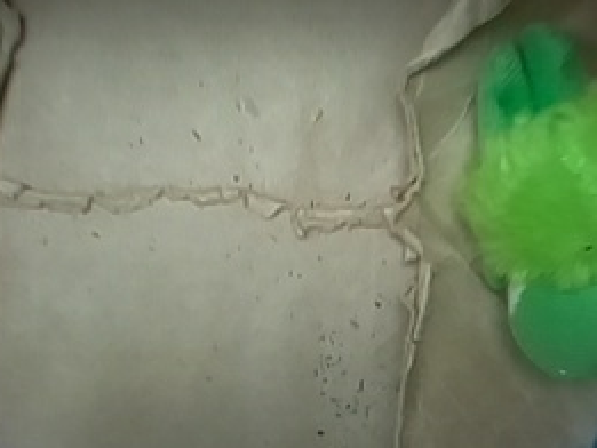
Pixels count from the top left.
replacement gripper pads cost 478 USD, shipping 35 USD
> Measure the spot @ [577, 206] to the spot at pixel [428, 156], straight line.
1.5 inches
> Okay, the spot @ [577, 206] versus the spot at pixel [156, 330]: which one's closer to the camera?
the spot @ [577, 206]
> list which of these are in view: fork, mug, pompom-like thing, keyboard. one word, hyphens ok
Pompom-like
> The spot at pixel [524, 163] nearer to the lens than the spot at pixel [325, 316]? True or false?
true
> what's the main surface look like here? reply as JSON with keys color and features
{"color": "off-white", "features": ["raised, ragged seams", "scattered dark specks"]}
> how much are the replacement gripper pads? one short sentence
The replacement gripper pads cost 478 USD.
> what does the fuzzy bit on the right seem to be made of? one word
Fiber
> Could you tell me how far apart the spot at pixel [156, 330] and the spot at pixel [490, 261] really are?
3.1 inches
